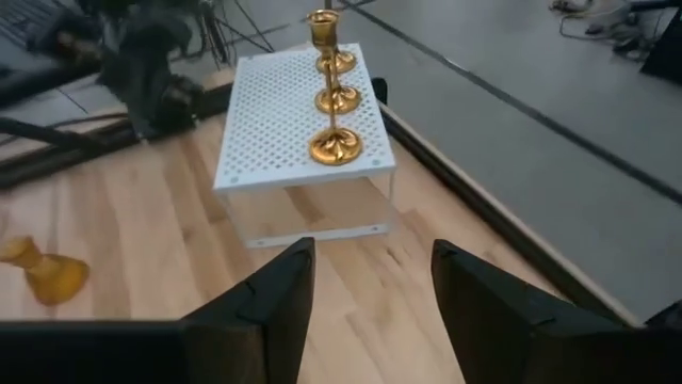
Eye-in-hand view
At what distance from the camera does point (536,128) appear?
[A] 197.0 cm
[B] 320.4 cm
A
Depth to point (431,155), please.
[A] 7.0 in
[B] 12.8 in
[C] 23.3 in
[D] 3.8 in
C
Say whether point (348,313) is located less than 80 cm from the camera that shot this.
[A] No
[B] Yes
B
